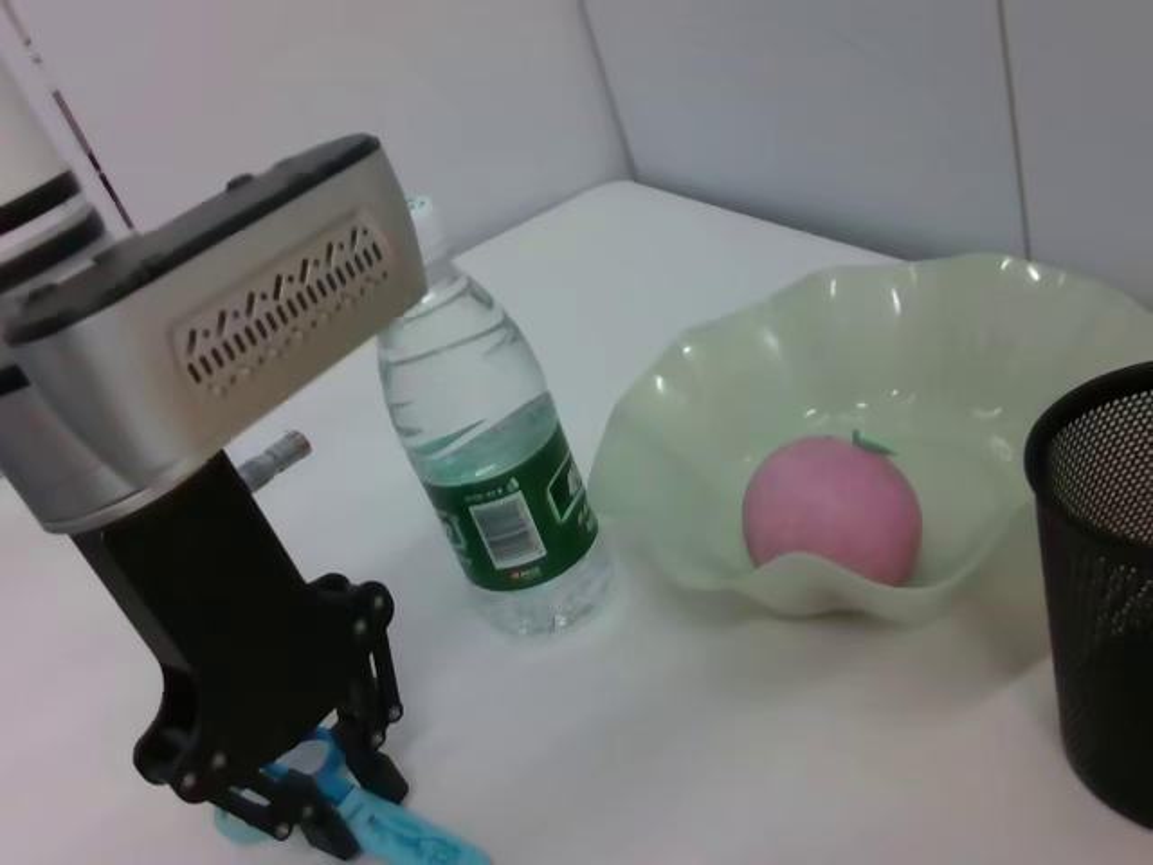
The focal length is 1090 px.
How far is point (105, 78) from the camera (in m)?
0.73
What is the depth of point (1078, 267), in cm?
52.7
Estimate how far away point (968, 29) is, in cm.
51.4
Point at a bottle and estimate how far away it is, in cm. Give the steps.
Pixel: (489, 478)
Opposite edges: (406, 452), (546, 384)
Size in the image = √((546 − 406)² + (452 − 384)²) = 156 px
True size ≈ 5.8 cm
Depth = focal length × true size ÷ size in the image = 1090 × 5.8 ÷ 156 = 40.5 cm
